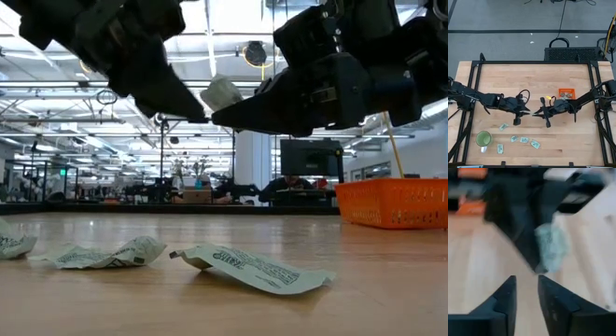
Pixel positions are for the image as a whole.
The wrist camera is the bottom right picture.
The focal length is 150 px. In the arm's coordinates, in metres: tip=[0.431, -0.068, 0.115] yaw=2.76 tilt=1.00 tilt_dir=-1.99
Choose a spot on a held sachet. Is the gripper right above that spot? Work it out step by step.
Held sachet: pixel (552, 247)
Going straight down, the gripper lands at: (514, 320)
Offset right in the image ~ 0.022 m
Offset up in the image ~ 0.027 m
Image right, in the arm's axes = (cos(yaw), sin(yaw)) = (cos(2.76), sin(2.76)) = (-0.928, 0.372)
Image up, in the arm's axes = (-sin(yaw), cos(yaw)) = (-0.372, -0.928)
Move = offset right * image right + offset up * image up = 0.022 * (-0.928, 0.372) + 0.027 * (-0.372, -0.928) = (-0.030, -0.017) m
New position = tip + move = (0.431, -0.068) + (-0.030, -0.017) = (0.401, -0.085) m
Length of the move = sqrt((-0.030)**2 + (-0.017)**2) = 0.034 m
Lined up (within 0.02 m)? 0.034 >= 0.02, so no
